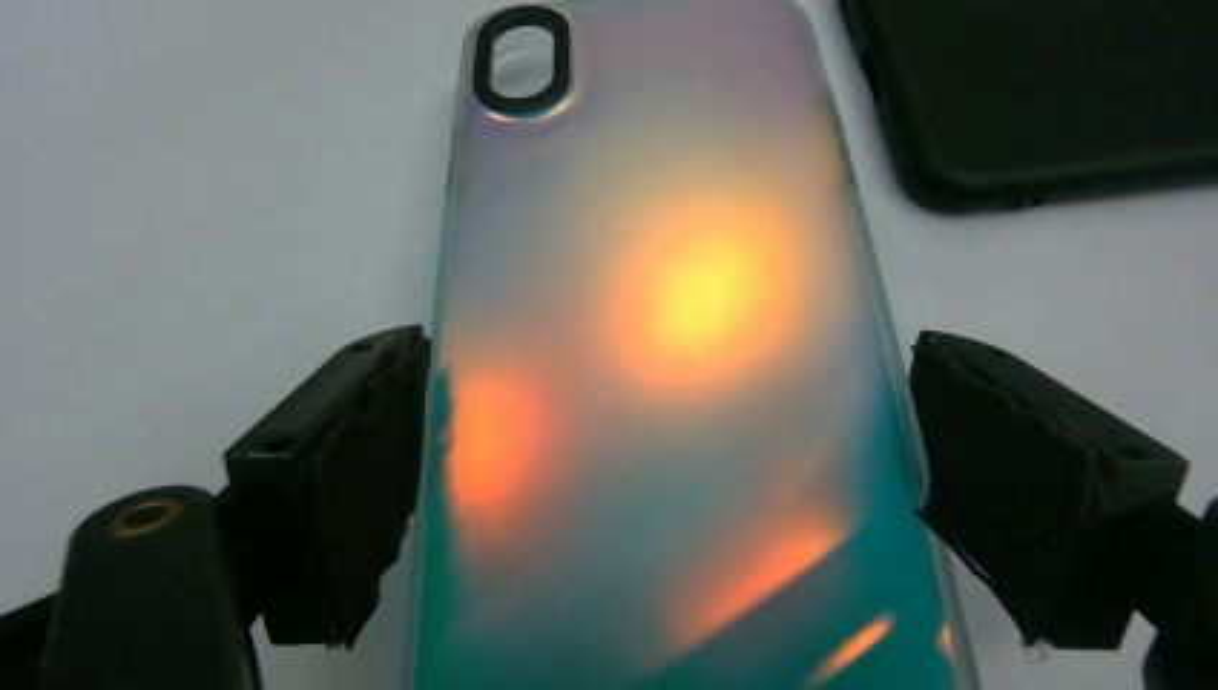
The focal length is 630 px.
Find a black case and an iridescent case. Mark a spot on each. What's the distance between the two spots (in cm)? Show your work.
Black case: pixel (1047, 96), depth: about 13.5 cm
Iridescent case: pixel (679, 544), depth: about 7.7 cm
Offset across the image: about 11.8 cm
Depth offset = 13.5 - 7.7 = 5.8 cm
Straight-line distance = sqrt(offset across the image^2 + depth offset^2) = sqrt(11.8^2 + 5.8^2) = 13.1 cm
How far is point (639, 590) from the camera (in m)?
0.07
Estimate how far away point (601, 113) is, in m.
0.10
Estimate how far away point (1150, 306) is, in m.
0.13
